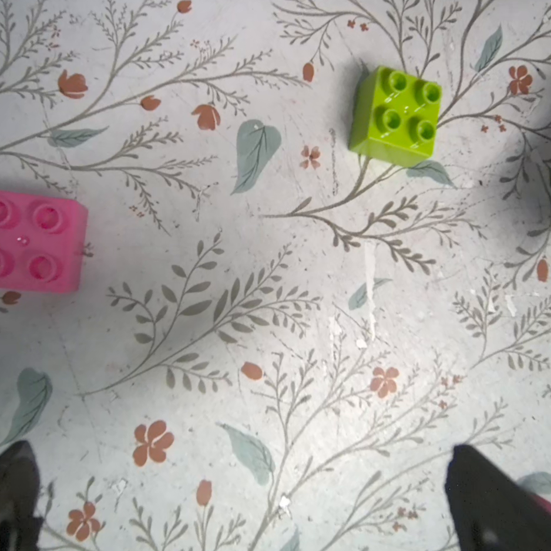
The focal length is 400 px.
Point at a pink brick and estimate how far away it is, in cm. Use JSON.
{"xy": [29, 235], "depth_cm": 13.8}
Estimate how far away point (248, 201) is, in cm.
17.5
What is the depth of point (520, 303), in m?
0.200
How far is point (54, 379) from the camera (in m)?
0.154
